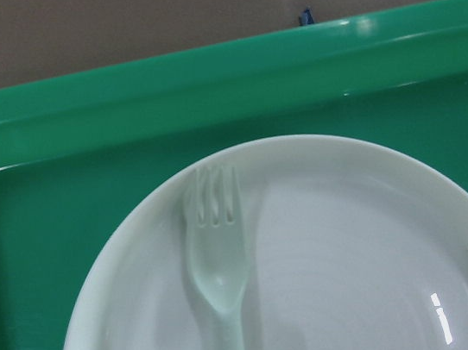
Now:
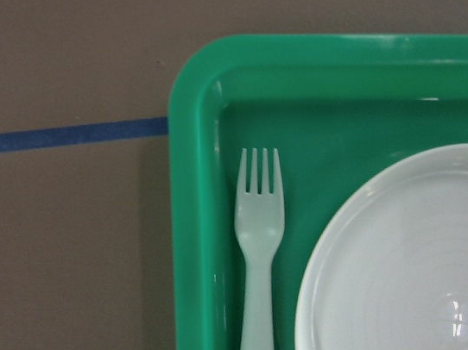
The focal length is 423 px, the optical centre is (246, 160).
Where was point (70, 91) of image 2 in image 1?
out of view
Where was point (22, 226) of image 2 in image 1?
out of view
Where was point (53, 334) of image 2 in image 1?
out of view
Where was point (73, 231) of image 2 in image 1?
out of view
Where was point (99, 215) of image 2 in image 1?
out of view
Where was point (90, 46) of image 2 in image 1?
out of view
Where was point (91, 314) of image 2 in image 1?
out of view
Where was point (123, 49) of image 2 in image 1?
out of view
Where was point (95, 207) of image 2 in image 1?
out of view
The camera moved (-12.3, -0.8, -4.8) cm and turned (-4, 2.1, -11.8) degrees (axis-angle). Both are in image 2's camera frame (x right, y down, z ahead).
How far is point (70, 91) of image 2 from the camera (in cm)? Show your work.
Same point in image 1: out of view, so can't triangulate
Estimated depth ≈ 23.8 cm
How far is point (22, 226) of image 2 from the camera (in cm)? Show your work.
Same point in image 1: out of view, so can't triangulate
Estimated depth ≈ 23.8 cm
